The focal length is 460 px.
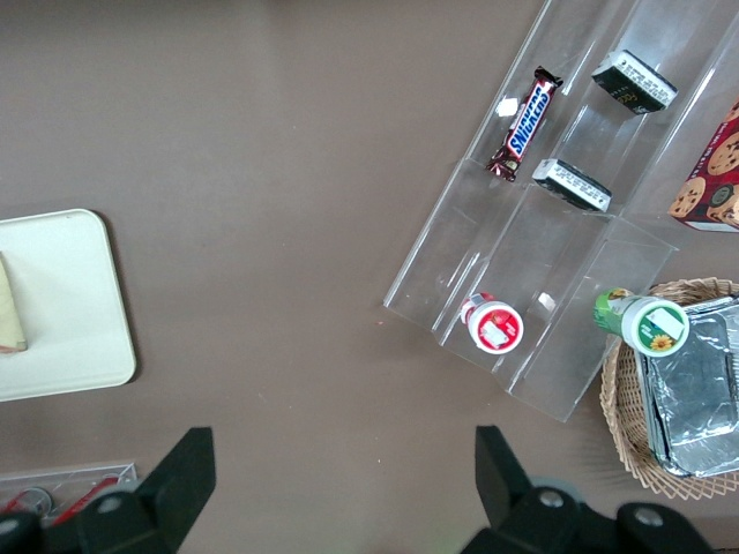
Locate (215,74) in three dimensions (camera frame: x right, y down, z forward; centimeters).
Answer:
(-20.8, -25.7, 59.4)

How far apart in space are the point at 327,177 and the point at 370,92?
122mm

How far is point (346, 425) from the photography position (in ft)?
2.149

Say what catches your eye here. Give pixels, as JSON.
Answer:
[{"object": "tray", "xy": [69, 312]}, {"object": "sandwich", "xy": [9, 312]}]

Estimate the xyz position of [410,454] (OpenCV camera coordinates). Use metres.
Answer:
(0.049, 0.261, 0.662)

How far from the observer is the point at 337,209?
618 mm

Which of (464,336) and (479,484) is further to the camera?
(464,336)

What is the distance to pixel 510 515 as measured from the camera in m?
0.098

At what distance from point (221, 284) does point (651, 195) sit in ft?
1.909

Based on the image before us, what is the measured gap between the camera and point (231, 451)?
0.660 metres

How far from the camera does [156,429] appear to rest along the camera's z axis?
658 mm

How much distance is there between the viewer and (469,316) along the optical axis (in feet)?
1.538

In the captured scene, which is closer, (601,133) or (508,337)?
(508,337)

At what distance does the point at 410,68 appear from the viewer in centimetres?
59.6

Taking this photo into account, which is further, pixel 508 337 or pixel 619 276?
pixel 619 276

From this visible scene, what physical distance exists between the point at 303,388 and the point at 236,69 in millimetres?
436

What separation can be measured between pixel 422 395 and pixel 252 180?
378 mm

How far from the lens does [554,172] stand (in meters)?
0.473
